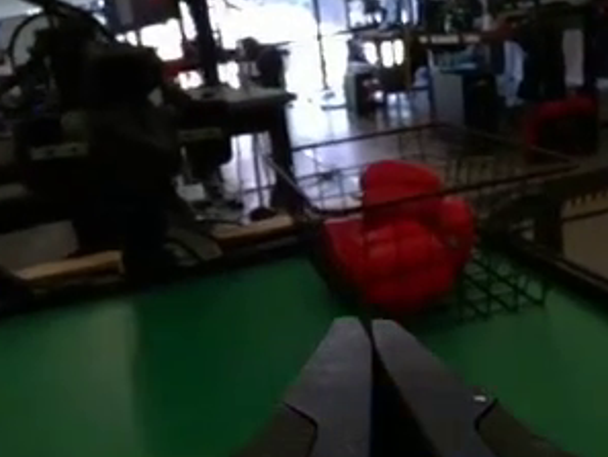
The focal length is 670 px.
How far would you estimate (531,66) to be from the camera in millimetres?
4642

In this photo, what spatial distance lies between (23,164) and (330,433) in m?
0.521

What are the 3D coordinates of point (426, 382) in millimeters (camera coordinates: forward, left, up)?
(80, -15, -19)

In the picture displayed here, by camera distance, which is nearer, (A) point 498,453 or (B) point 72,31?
(A) point 498,453

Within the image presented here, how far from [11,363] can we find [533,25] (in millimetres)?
4561

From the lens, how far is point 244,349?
0.564 meters

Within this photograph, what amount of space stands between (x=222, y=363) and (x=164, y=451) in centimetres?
11.6

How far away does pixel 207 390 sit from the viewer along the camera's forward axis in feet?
1.666

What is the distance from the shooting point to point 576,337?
0.507m

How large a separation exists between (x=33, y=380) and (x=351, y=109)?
5003 millimetres

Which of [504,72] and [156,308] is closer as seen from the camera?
[156,308]

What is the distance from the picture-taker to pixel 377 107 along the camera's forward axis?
5.432 m

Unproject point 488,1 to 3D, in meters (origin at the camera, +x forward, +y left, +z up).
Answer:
(5.334, -1.475, 1.819)

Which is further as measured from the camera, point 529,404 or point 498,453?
point 529,404

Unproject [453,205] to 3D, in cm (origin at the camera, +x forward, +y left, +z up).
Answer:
(61.4, -13.7, 2.0)

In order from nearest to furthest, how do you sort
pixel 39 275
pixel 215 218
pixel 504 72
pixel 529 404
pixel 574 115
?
pixel 529 404 < pixel 39 275 < pixel 215 218 < pixel 574 115 < pixel 504 72

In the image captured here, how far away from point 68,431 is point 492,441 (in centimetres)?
46.9

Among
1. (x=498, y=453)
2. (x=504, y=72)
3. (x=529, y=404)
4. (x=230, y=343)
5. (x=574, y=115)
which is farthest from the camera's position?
(x=504, y=72)

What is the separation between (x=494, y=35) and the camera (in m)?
4.773

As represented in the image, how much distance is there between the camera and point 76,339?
2.074 feet

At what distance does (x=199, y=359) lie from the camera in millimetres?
559

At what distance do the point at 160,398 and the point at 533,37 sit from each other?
460.1 cm

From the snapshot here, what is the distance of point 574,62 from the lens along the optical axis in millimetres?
4602
